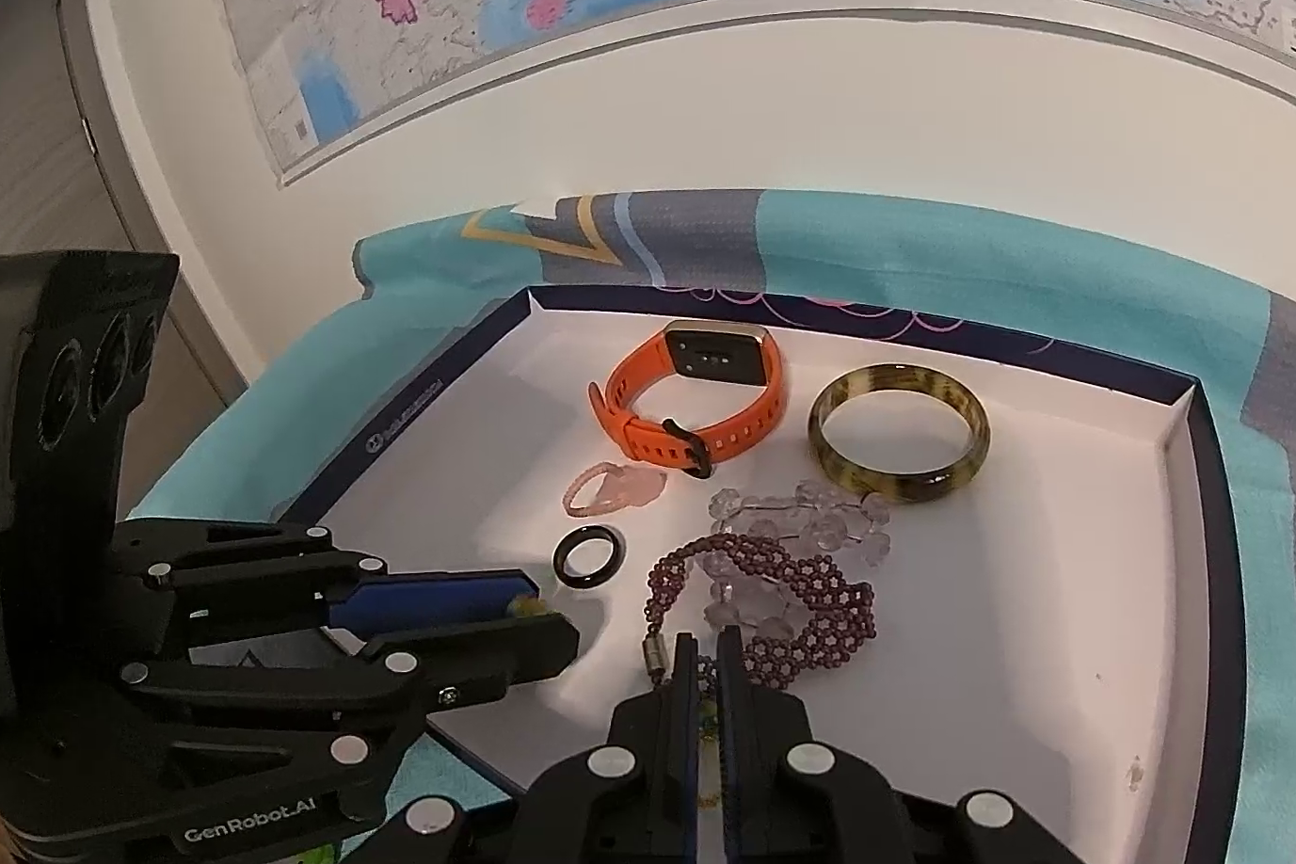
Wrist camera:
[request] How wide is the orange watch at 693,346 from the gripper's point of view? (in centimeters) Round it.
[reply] 7 centimeters.
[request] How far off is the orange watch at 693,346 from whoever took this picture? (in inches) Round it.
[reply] 9 inches.
